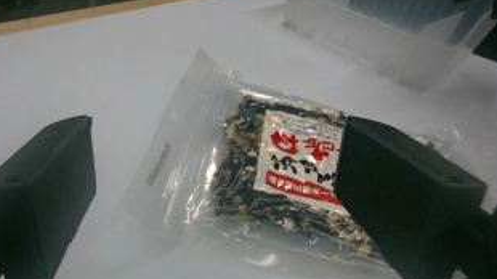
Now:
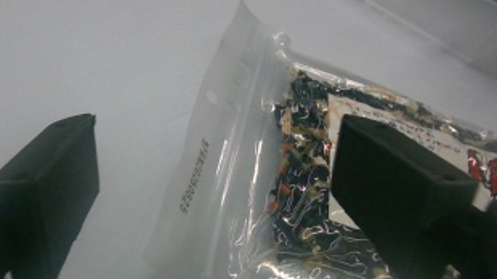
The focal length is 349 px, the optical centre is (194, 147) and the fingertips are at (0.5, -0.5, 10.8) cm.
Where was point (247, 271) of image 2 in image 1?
[194, 221]
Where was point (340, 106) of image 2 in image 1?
[274, 117]
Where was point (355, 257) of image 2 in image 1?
[269, 211]
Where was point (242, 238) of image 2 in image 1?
[191, 202]
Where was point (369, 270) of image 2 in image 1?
[281, 219]
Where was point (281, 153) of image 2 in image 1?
[225, 150]
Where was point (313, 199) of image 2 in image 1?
[244, 178]
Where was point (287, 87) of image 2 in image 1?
[235, 107]
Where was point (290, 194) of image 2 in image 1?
[228, 175]
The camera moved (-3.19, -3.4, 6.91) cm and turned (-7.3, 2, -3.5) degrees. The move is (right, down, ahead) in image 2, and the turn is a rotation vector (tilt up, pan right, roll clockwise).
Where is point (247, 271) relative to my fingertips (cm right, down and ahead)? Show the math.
In image 1: (194, 221)
Lens distortion: small
Corrected for the turn = (194, 221) rotated by (7.3, -2, 3.5) degrees = (179, 175)
Shift in y = 175 - 271 = -96 px
Pixels from centre = 175 - 147 = 28 px
Depth = (focal length * move down - pixels from centre * move ahead) / shift = (349 * (-3.4) - 28 * 6.91) / (-96) = (-1186.6 - 193.48) / (-96) = -1380.08 / (-96) = 14.4 cm
Right of the camera = (x - centre x) * depth / focal length = (247 - 194) * 14.4 / 349 = 2.2 cm
Down from the camera = (y - centre y) * depth / focal length = (271 - 147) * 14.4 / 349 = 5.1 cm
Offset = (right, down, depth) - fingertips = (2.2, 5.1, 14.4) - (0.5, -0.5, 10.8) = (1.7, 5.6, 3.6) cm
Would the fingertips close on that exact spot? no
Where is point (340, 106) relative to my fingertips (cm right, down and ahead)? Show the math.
In image 1: (274, 117)
Lens distortion: small
Corrected for the turn = (274, 117) rotated by (7.3, -2, 3.5) degrees = (266, 77)
Shift in x = 266 - 340 = -74 px
Pixels from centre = 266 - 194 = 72 px
Depth = (focal length * move right - pixels from centre * move ahead) / shift = (349 * (-3.19) - 72 * 6.91) / (-74) = (-1113.31 - 497.52) / (-74) = -1610.83 / (-74) = 21.8 cm
Right of the camera = (x - centre x) * depth / focal length = (340 - 194) * 21.8 / 349 = 9.1 cm
Down from the camera = (y - centre y) * depth / focal length = (106 - 147) * 21.8 / 349 = -2.6 cm
Offset = (right, down, depth) - fingertips = (9.1, -2.6, 21.8) - (0.5, -0.5, 10.8) = (8.6, -2.1, 11.0) cm
Would the fingertips close on that exact spot? no
